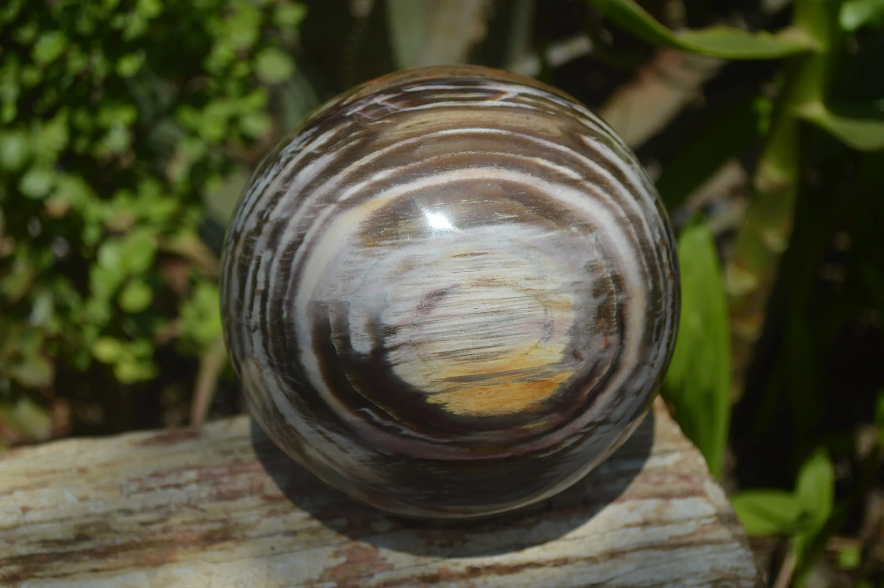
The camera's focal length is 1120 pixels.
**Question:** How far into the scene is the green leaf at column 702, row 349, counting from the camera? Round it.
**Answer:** 14 in

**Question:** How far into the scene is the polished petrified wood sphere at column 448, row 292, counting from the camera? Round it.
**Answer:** 9 in

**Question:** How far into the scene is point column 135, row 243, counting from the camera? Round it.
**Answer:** 14 in

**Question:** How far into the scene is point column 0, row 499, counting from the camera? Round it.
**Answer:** 12 in

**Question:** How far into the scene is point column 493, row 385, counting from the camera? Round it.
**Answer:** 10 in

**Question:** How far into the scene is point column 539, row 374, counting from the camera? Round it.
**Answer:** 10 in

